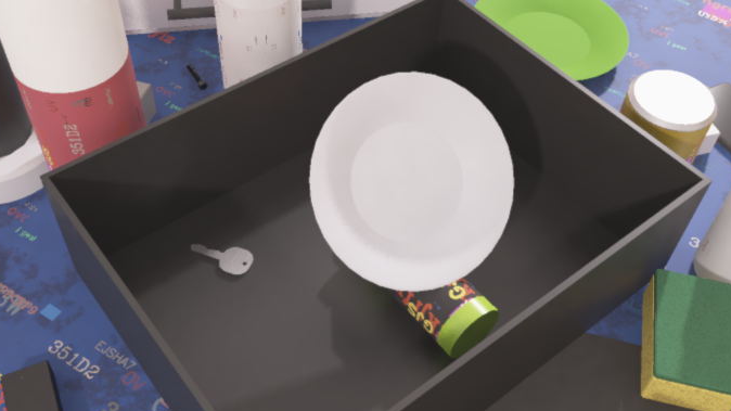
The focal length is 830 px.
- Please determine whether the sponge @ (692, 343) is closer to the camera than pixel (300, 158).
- yes
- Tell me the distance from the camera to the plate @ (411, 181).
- 64.3 cm
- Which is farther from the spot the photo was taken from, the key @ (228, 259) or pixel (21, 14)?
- the key @ (228, 259)
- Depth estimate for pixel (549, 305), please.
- 55.7 cm
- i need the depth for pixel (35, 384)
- 60.2 cm
